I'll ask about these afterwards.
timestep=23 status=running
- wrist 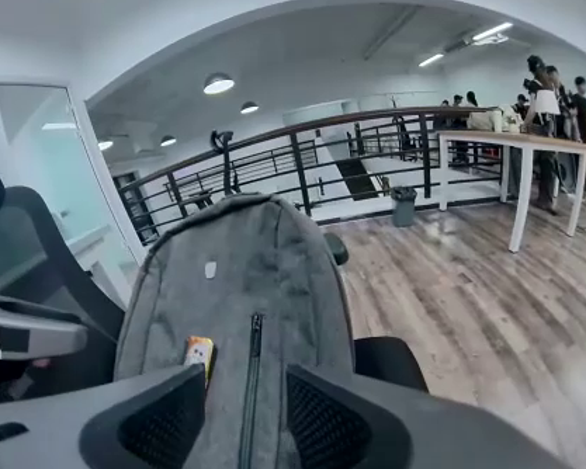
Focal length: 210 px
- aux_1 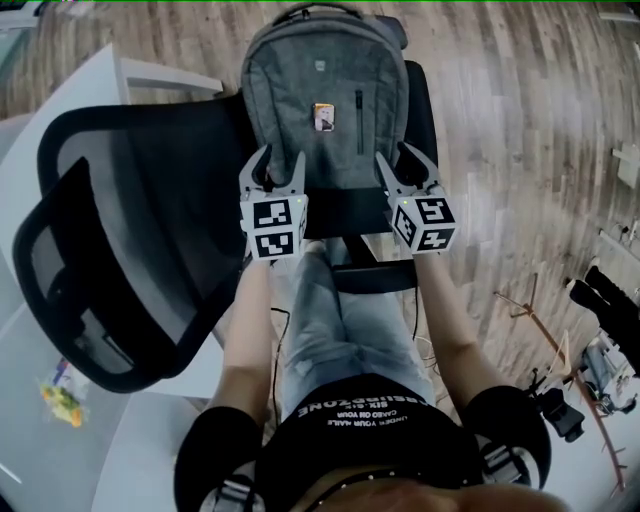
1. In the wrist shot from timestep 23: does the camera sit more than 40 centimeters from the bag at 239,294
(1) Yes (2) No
2
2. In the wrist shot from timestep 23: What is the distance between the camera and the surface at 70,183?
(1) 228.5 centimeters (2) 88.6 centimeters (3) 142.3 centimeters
3
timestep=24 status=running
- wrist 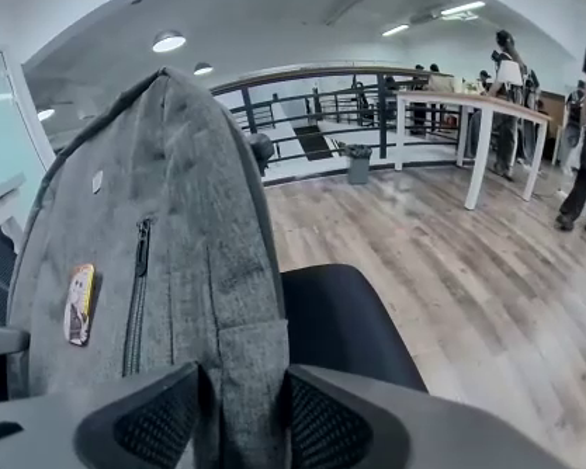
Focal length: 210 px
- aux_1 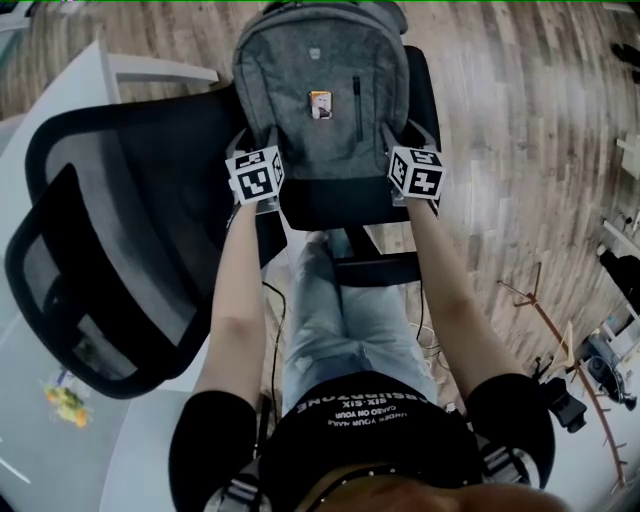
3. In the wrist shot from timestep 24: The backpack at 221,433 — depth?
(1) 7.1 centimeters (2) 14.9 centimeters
1
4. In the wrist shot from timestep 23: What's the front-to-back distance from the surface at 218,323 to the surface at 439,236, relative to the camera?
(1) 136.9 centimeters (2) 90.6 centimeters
1
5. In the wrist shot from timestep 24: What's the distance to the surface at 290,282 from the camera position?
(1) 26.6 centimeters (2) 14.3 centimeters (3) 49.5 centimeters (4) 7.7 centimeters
1
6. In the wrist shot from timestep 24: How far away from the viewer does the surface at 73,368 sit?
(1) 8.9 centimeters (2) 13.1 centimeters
1
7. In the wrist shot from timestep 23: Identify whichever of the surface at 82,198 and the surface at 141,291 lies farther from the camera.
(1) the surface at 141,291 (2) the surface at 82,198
2
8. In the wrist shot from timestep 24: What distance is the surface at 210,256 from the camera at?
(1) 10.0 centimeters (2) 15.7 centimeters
1
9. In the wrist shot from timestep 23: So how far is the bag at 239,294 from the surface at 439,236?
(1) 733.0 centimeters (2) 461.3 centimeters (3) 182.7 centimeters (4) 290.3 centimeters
3
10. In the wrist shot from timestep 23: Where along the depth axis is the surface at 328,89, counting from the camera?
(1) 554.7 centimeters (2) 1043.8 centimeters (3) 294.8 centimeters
1
